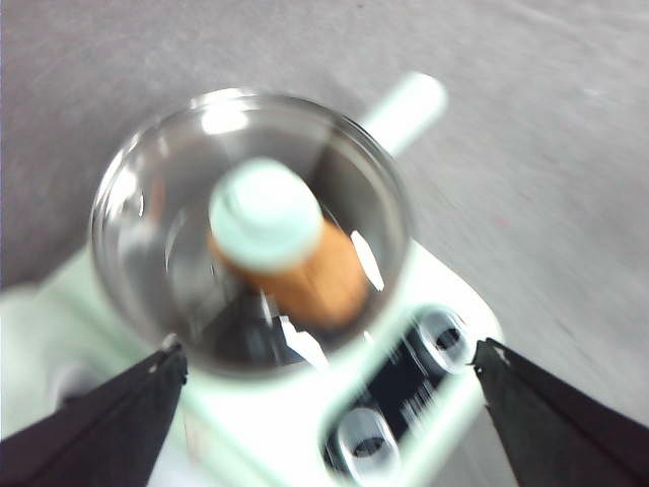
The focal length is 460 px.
how far ahead along the gripper direction is the potato located at x=309, y=275
=> 10.3cm or so.
how far ahead along the gripper direction is the lid located at x=248, y=228
=> 7.7cm or so.
Tell me how to nudge the arm so it's aiming right at the lid located at x=248, y=228.
=> That's 3.6cm left and 1.0cm up.
Is the potato located at x=309, y=275 on the left or right of the gripper as seen in the photo?
=> Should be left.
